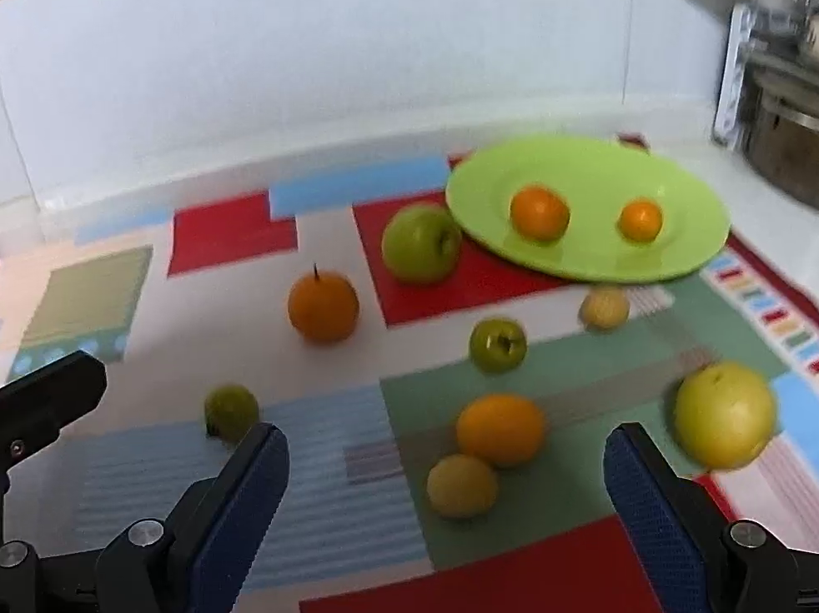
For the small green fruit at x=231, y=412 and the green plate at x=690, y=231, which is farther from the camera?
I'd go with the green plate.

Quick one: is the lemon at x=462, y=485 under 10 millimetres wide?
No.

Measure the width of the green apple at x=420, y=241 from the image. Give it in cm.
5.1 centimetres, roughly.

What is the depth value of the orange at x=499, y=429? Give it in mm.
The depth is 206 millimetres.

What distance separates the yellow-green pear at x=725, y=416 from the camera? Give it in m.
Estimated at 0.186 metres.

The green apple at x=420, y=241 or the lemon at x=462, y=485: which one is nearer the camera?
Looks like the lemon.

